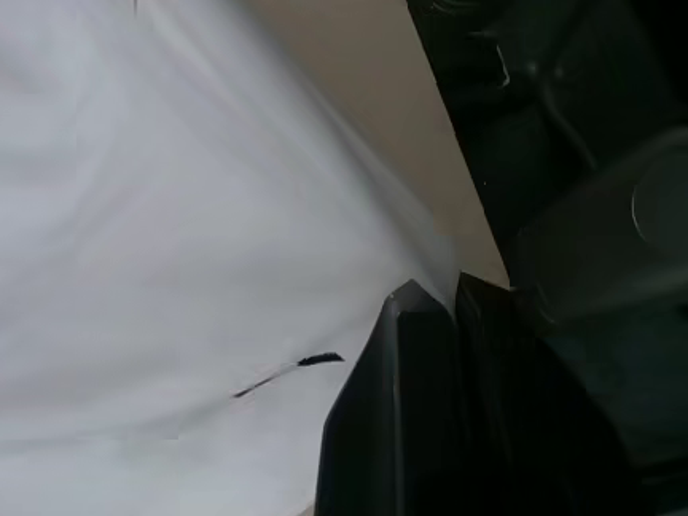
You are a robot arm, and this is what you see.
> camera to the spot at (83, 226) distance pls
[A] 80.7 centimeters
[B] 19.2 centimeters
[C] 165.8 centimeters
[D] 39.3 centimeters
[B] 19.2 centimeters
> What's the depth of the spot at (10, 448) in this frame?
[A] 19.9 centimeters
[B] 5.7 centimeters
[C] 37.3 centimeters
[D] 10.7 centimeters
[A] 19.9 centimeters
> i need the depth for the spot at (129, 467)
[A] 5.3 centimeters
[B] 18.9 centimeters
[C] 2.8 centimeters
[D] 10.0 centimeters
[B] 18.9 centimeters
